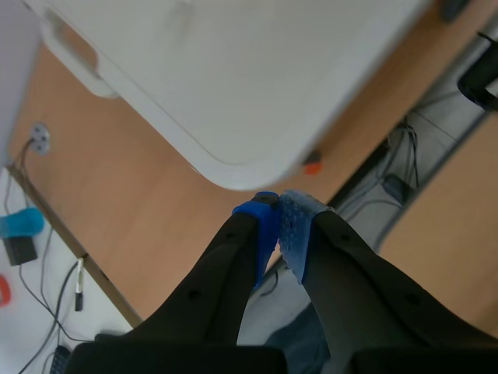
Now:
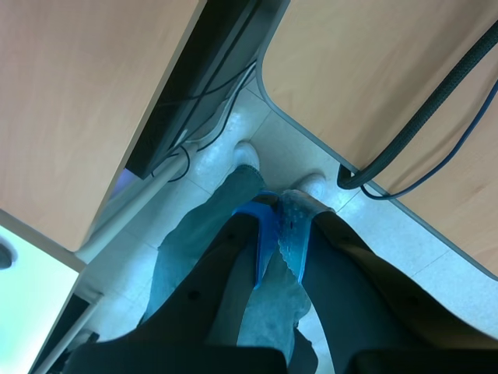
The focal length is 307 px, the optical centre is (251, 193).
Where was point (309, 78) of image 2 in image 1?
[421, 267]
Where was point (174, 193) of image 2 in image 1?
[256, 306]
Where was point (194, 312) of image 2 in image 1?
on the gripper
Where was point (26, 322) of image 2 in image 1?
out of view
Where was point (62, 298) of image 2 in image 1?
out of view
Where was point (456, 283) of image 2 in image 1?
out of view
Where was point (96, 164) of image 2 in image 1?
hidden
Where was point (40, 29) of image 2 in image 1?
[211, 194]
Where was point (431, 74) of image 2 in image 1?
out of view
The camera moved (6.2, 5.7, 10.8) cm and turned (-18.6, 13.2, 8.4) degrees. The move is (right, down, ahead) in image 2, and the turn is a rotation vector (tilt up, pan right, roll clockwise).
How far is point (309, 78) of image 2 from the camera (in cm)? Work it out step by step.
Match in image 1: (421, 267)
Lens distortion: small
Without the rotation = (421, 267) rotated by (18.6, -13.2, -8.4) degrees = (337, 146)
Disparity in y = 146 - 78 = 68 px
Pixels from centre = 146 - 193 = -47 px
Depth = (focal length × move down - pixels from centre × move ahead) / disparity = (307 × 5.7 - (-47) × 10.8) / 68 = (1749.9 - (-507.6)) / 68 = 2257.5 / 68 = 33.2 cm
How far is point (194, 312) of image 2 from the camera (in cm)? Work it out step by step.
Match in image 1: it moves with the camera, so can't triangulate
Estimated depth ≈ 6.4 cm
